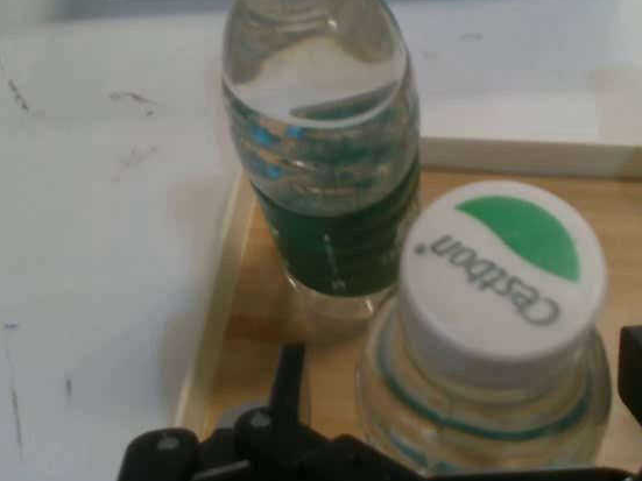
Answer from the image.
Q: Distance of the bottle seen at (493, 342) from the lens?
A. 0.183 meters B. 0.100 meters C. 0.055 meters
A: B
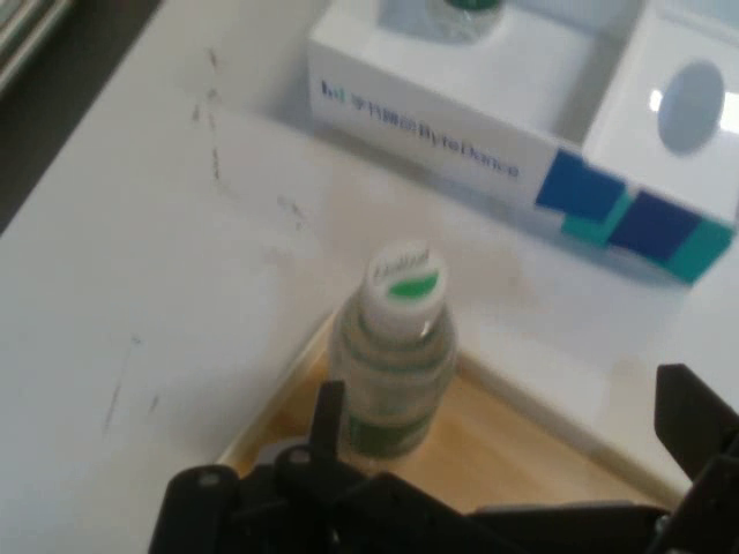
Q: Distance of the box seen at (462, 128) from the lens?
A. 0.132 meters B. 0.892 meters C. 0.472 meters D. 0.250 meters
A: C
